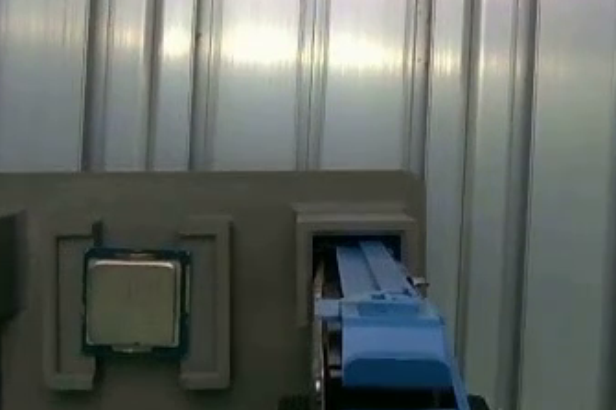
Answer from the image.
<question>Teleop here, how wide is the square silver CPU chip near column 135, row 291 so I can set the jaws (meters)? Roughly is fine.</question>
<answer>Roughly 0.03 m.</answer>
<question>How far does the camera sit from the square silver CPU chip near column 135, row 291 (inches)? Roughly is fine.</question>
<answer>Its depth is about 10 in.</answer>
